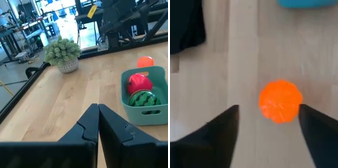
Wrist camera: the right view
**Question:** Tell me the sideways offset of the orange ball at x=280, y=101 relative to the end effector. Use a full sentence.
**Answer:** The side-to-side move that centers the gripper on the orange ball at x=280, y=101 is 0.7 inches right.

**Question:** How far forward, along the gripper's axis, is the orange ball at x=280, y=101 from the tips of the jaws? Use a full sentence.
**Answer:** The orange ball at x=280, y=101 lies ahead of the gripper tips, along the gripper axis, by 2.1 inches.

